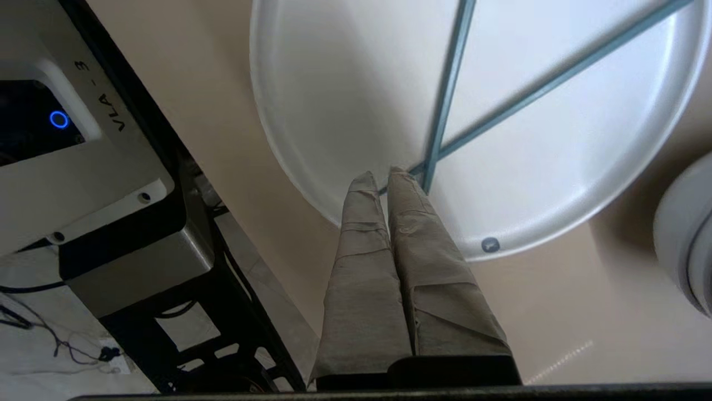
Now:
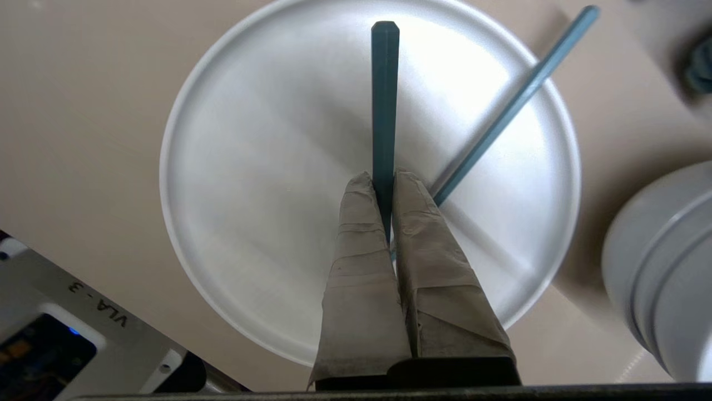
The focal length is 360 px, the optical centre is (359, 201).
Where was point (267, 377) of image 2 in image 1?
[272, 226]
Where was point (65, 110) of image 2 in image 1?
out of view
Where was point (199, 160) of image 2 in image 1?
out of view
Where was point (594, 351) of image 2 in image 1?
[586, 307]
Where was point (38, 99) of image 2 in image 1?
out of view
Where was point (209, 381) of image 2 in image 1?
[186, 227]
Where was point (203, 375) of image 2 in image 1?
[182, 219]
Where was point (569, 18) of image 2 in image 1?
out of view
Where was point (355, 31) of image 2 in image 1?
out of view
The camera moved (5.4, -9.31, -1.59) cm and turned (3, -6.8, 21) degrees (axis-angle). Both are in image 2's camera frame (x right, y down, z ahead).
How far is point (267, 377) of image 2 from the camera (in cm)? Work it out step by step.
Same point in image 1: (272, 226)
Lens distortion: small
Corrected for the turn = (272, 226) rotated by (-3, 6.8, -21) degrees = (333, 266)
Parallax in y = 266 - 377 = -111 px
Pixels from centre = 266 - 201 = 65 px
Depth = (focal length * move down - pixels from centre * move ahead) / parallax = (360 * (-9.31) - 65 * (-1.59)) / (-111) = (-3351.6 - (-103.35)) / (-111) = -3248.25 / (-111) = 29.3 cm
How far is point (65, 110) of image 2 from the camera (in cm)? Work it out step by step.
Same point in image 1: out of view, so can't triangulate
Depth: about 20.3 cm
